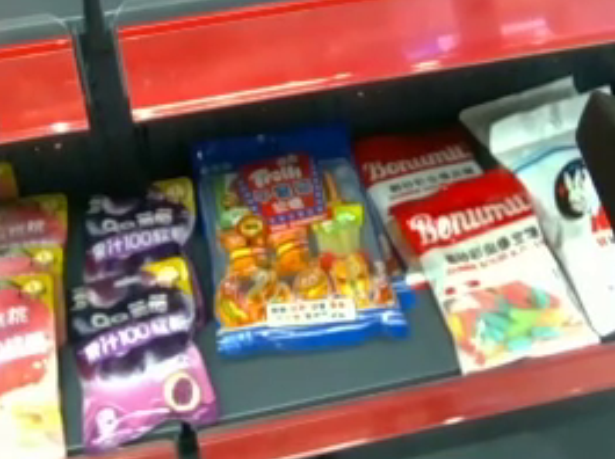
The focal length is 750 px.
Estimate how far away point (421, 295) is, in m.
0.673
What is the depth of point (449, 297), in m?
0.657
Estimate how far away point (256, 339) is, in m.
0.631
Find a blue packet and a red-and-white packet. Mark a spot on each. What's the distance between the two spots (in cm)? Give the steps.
Blue packet: pixel (305, 283), depth ≈ 65.6 cm
Red-and-white packet: pixel (469, 228), depth ≈ 67.7 cm
Gap across the image ≈ 15.7 cm
Depth gap = 67.7 − 65.6 = 2.1 cm
Distance = √(gap across the image² + depth gap²) = √(15.7² + 2.1²) = 15.8 cm
